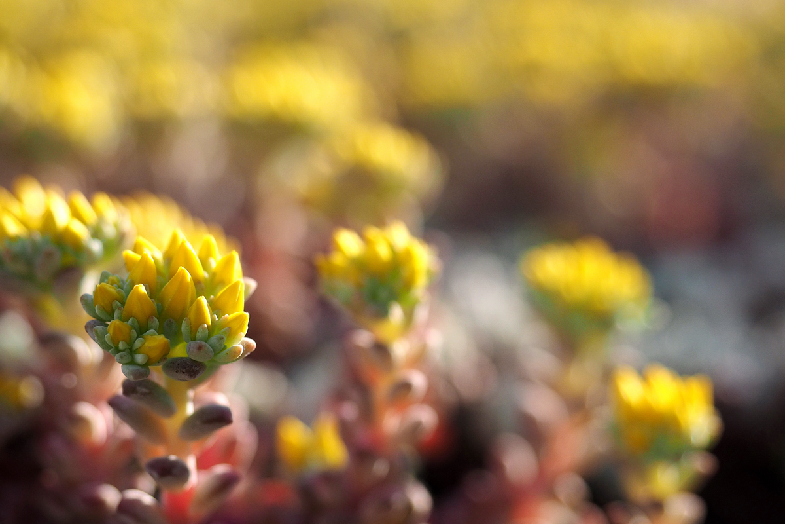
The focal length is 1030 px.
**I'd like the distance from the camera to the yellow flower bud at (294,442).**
15.5 cm.

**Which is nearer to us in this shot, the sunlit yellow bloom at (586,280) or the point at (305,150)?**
It's the sunlit yellow bloom at (586,280).

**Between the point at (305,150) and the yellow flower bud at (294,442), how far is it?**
approx 8.9 cm

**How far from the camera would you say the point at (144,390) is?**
12.5 cm, roughly.

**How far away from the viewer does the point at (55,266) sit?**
Roughly 13.6 cm.

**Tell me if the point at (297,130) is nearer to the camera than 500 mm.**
yes

